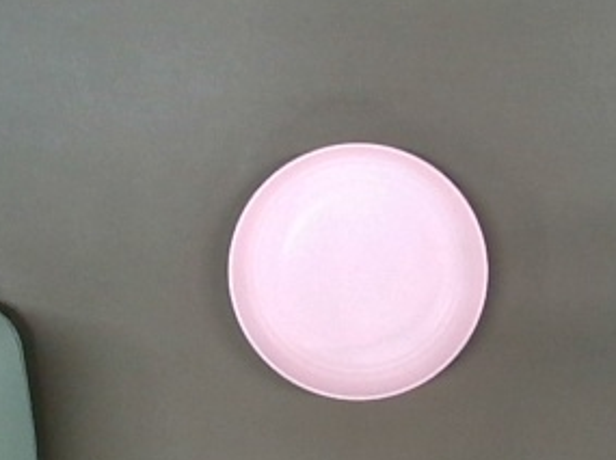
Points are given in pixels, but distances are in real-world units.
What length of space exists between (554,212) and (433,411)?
189 mm

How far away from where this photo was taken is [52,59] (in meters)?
0.664

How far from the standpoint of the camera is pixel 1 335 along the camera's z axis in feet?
2.147

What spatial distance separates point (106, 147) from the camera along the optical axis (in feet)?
2.199

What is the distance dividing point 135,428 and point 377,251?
0.247 metres

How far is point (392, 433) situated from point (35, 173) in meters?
0.353

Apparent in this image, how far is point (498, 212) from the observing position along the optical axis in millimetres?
655

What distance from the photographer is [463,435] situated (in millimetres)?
678

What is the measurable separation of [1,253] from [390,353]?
0.320m

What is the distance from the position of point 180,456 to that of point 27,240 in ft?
0.703

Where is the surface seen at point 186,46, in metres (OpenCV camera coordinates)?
(-0.092, -0.142, 0.656)

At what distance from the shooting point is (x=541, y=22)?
63.6 cm

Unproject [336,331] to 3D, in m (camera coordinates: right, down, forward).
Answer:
(0.023, 0.081, 0.669)

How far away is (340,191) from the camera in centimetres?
65.7

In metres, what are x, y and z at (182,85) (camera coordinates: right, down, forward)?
(-0.096, -0.112, 0.661)

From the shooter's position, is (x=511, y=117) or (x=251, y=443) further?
(x=251, y=443)

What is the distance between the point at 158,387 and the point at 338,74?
0.290 metres

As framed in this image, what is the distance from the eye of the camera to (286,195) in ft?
2.154

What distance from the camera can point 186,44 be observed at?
656 millimetres
